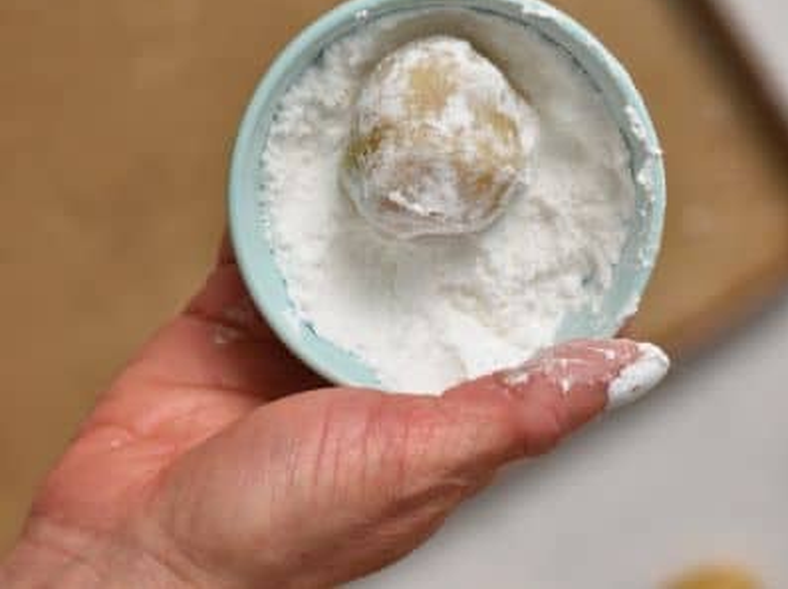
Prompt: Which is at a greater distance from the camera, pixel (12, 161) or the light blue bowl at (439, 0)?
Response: pixel (12, 161)

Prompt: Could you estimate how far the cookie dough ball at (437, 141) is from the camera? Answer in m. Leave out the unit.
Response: 0.416

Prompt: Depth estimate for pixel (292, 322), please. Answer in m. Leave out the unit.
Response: 0.427

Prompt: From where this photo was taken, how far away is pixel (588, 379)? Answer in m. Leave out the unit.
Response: 0.405

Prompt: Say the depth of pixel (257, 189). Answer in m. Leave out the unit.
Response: 0.427

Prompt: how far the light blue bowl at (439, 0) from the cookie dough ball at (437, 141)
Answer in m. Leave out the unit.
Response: 0.031

